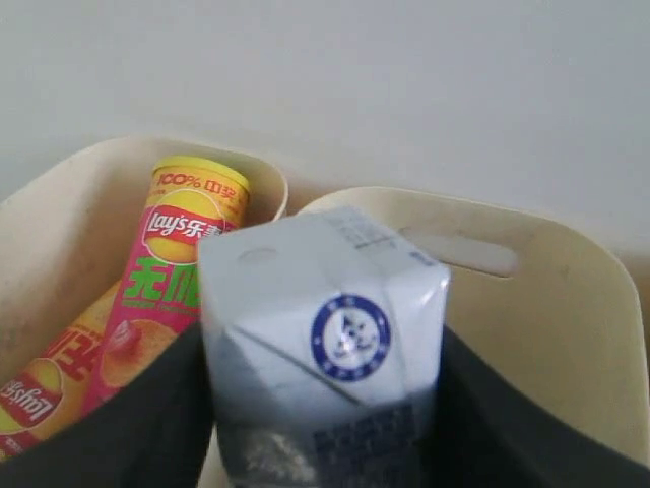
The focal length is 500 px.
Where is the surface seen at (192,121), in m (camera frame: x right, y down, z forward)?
(-0.090, -0.070, 0.346)

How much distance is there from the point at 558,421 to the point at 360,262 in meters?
0.042

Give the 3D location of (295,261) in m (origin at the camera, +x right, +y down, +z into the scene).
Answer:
(-0.006, 0.008, 0.101)

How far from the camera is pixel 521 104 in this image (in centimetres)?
24.0

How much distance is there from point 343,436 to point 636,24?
198mm

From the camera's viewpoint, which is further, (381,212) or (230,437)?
(381,212)

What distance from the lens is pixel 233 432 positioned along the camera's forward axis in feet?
0.317

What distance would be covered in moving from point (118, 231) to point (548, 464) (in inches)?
15.19

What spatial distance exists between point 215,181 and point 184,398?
9.69 inches

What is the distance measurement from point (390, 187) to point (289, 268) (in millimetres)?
204

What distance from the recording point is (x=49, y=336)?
0.364 m

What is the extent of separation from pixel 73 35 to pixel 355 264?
0.331 metres

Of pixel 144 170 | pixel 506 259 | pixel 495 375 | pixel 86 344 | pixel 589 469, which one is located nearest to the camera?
pixel 589 469

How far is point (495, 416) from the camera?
3.07 inches

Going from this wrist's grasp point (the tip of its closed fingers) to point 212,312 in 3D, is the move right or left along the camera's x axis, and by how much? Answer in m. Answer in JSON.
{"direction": "left", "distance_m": 0.020}

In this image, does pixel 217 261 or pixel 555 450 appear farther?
pixel 217 261

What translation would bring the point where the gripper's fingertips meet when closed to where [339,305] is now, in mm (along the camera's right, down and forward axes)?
(3, -17, -32)

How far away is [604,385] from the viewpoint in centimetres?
20.9

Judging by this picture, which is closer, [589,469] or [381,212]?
[589,469]

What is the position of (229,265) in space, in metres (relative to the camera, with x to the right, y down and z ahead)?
(-0.019, 0.009, 0.103)

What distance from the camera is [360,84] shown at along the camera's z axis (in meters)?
0.271

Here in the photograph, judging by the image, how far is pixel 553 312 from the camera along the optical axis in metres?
0.270

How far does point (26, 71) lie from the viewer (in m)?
0.392

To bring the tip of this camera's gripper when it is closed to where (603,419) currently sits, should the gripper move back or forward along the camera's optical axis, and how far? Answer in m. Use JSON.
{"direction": "forward", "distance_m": 0.079}

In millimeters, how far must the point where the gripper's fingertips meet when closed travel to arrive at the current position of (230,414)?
31

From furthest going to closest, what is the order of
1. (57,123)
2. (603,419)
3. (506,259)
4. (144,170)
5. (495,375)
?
(57,123) > (144,170) > (506,259) > (603,419) > (495,375)

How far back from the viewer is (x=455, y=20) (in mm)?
229
